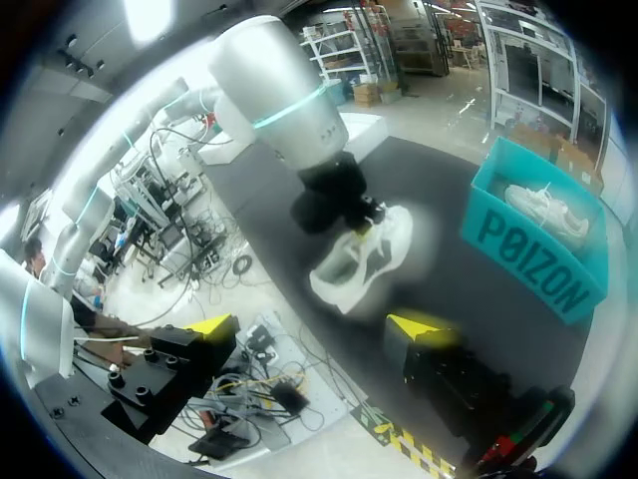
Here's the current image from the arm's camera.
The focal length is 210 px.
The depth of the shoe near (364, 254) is 39.0 cm.
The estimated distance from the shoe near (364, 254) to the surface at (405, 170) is 39.8 cm.
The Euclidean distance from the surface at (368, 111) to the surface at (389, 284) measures 316.7 cm.
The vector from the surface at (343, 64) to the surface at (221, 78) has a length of 417.2 cm.
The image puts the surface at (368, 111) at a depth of 271.1 cm.
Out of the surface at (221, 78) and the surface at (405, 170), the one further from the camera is the surface at (405, 170).
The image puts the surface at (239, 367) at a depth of 100.5 cm.
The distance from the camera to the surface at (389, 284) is 42.4 cm.
